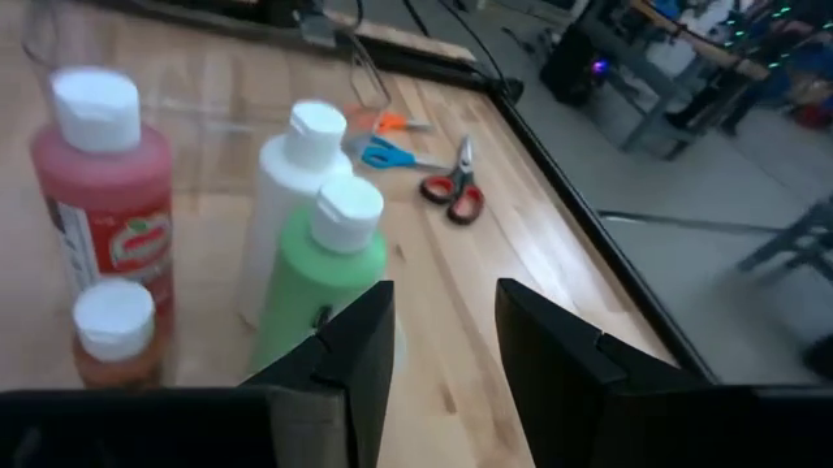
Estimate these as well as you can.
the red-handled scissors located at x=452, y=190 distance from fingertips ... 38.7 cm
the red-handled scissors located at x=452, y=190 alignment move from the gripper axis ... right 3.2 cm; down 7.1 cm
